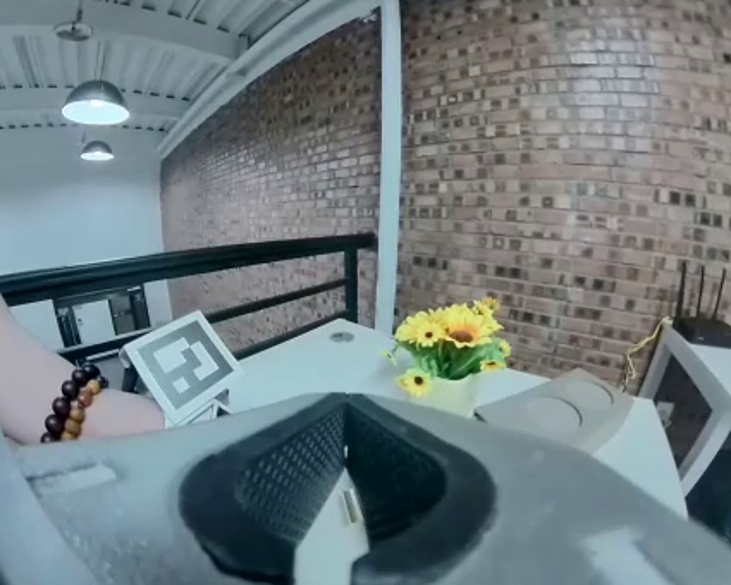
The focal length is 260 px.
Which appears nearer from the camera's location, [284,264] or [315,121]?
[315,121]

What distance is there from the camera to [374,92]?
3.902ft

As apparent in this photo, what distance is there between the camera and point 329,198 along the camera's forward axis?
5.083 ft

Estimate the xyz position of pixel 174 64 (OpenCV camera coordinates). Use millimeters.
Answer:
(-2145, -2541, 1834)

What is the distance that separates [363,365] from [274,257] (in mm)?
572

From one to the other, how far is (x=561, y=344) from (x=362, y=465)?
123.1 cm

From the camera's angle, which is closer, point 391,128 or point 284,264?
point 391,128

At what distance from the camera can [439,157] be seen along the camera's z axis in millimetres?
1100

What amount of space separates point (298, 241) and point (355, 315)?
0.57 metres

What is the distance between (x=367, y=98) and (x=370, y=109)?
0.07 metres

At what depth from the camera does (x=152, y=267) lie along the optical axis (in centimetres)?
58.7

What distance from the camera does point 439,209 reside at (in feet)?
3.82

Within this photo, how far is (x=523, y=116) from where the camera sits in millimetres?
846

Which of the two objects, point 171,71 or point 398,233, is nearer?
point 398,233

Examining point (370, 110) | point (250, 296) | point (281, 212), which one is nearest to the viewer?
point (370, 110)

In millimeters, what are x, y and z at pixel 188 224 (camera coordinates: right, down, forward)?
(-2575, -948, 3209)

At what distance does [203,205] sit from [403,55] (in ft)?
9.24

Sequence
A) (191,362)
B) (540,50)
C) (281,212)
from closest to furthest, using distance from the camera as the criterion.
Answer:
(191,362), (540,50), (281,212)

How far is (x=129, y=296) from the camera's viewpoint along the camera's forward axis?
14.661 feet

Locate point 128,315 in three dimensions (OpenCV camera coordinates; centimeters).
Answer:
(-533.3, 66.4, 459.1)

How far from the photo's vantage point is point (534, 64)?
74.4 centimetres

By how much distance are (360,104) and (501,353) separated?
1468 millimetres

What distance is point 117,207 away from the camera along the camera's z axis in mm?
3455
